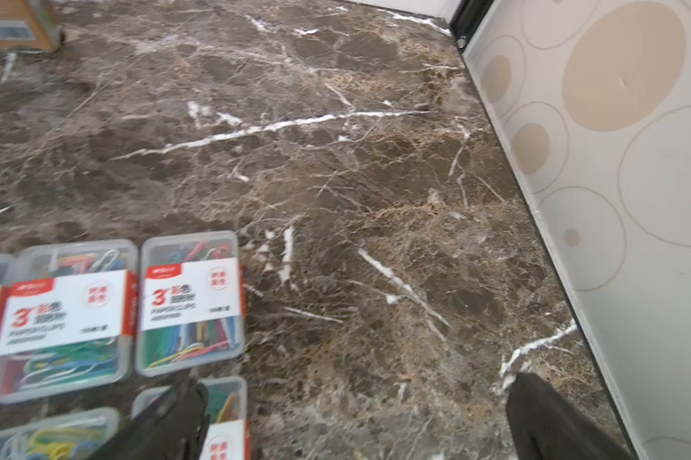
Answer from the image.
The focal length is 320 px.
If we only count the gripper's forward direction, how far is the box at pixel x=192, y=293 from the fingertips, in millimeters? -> 76 mm
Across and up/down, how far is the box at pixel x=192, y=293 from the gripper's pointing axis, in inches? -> left: 3.7 in / down: 1.2 in
